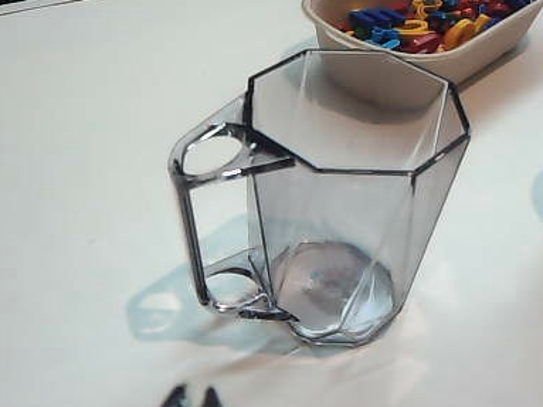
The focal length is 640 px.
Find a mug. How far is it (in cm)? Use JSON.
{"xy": [349, 139], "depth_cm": 27.2}
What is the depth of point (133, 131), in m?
0.39
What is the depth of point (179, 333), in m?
0.27
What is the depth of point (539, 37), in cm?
47.8
